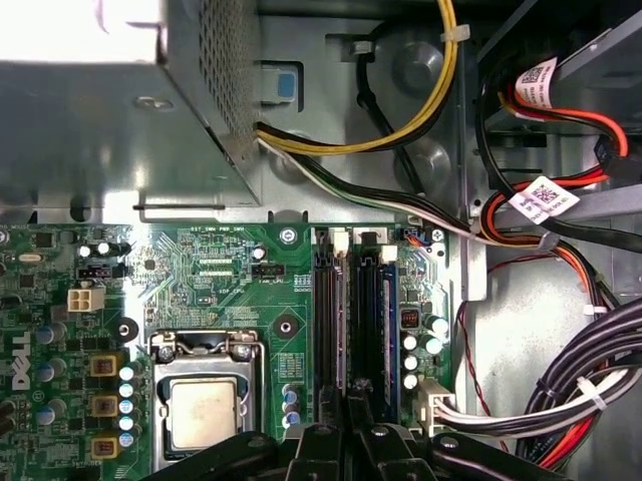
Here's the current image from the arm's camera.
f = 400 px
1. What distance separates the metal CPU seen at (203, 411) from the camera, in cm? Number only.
18.1
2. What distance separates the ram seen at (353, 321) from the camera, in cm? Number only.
17.8
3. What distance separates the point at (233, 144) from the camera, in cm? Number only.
10.7
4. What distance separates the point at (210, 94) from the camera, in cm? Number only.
7.7
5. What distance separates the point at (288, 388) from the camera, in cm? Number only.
18.9
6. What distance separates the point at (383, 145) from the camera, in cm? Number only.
15.8
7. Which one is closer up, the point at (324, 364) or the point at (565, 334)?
point at (324, 364)
